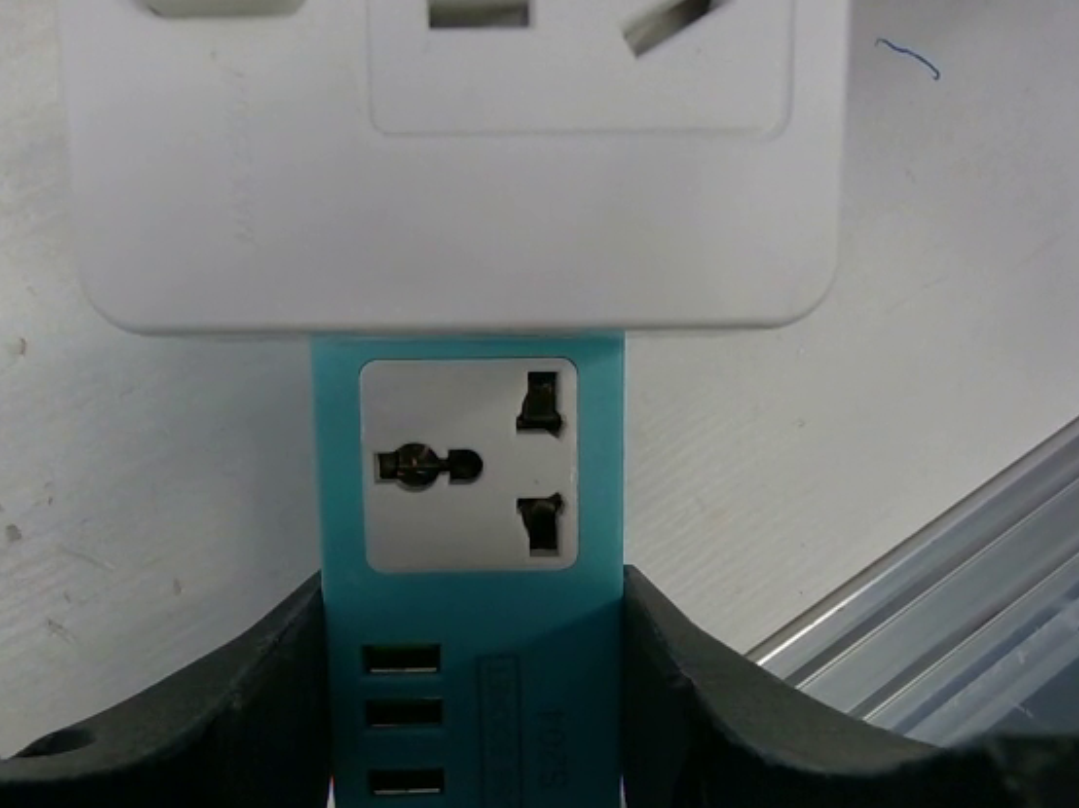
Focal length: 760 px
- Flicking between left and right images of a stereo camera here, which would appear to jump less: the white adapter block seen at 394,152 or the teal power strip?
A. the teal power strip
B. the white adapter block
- A
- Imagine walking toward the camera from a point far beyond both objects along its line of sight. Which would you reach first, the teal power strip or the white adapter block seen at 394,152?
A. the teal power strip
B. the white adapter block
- A
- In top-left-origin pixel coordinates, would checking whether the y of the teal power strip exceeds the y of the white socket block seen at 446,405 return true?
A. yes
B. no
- A
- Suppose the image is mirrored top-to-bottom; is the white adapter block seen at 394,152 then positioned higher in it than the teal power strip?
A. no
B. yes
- A
